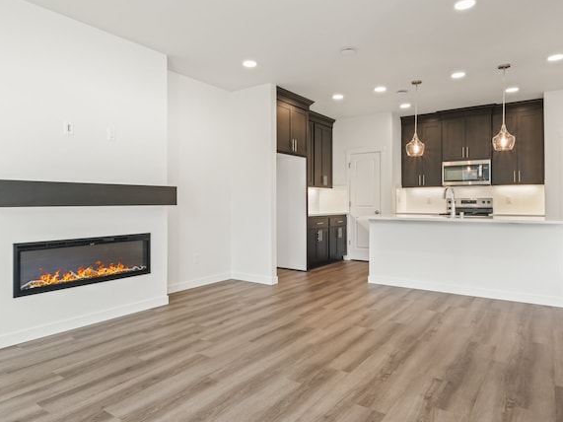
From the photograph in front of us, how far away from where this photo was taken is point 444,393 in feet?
7.70

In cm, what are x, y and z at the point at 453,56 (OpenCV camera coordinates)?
(203, -183, 455)

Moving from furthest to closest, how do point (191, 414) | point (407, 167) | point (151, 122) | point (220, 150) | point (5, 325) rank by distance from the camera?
point (407, 167), point (220, 150), point (151, 122), point (5, 325), point (191, 414)

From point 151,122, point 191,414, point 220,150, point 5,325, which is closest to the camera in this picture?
point 191,414

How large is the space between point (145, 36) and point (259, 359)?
336 centimetres

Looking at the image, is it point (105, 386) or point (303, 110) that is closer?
point (105, 386)

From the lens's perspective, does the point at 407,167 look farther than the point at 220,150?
Yes

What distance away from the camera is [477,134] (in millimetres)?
7037

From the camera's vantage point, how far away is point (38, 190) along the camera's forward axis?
316 centimetres

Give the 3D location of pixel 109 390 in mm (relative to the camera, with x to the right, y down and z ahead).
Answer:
(-1073, 1125, 2361)

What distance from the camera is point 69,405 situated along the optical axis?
2196 mm

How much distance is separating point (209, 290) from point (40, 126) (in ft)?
9.08

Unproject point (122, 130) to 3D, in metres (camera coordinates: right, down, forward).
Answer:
(-1.66, -0.84, 3.99)

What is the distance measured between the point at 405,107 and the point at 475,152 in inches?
60.3

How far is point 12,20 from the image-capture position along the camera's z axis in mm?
3173

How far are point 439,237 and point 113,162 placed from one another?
410 cm

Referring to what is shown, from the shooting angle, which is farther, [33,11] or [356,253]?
[356,253]

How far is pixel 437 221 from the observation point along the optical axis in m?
5.05

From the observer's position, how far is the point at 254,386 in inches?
95.8

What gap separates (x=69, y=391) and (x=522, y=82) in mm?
6494

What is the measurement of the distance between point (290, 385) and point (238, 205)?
146 inches

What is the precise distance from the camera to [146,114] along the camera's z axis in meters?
4.21

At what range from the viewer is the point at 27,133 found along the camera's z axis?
3272 mm
